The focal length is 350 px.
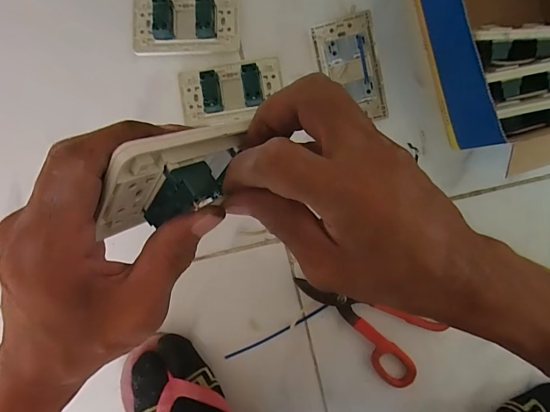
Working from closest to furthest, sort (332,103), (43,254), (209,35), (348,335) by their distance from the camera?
(43,254), (332,103), (209,35), (348,335)

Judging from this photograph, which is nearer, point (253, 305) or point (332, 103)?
point (332, 103)

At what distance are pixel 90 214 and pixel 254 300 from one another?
315mm

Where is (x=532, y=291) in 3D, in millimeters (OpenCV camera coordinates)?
(127, 42, 173)

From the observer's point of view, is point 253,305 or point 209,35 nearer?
point 209,35

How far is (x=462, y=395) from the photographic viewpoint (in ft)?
1.435

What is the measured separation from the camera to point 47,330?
145 mm

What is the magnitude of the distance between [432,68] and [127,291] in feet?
1.270

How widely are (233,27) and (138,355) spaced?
1.294 ft

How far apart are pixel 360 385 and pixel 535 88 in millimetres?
385

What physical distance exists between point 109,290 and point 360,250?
11.4cm

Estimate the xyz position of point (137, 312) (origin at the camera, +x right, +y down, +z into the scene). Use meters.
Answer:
(-0.064, 0.049, 0.162)

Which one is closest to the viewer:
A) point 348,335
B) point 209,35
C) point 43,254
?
point 43,254

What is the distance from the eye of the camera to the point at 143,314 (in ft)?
0.538

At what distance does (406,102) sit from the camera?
40.9cm

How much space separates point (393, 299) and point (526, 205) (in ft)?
1.116

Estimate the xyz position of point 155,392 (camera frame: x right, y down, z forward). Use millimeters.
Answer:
(-134, 210, 395)

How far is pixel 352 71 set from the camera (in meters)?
0.391

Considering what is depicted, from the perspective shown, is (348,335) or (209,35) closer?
(209,35)

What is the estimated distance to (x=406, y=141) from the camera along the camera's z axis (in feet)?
1.359

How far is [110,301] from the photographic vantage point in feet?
0.525

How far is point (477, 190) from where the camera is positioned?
414mm

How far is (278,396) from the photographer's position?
0.433 metres
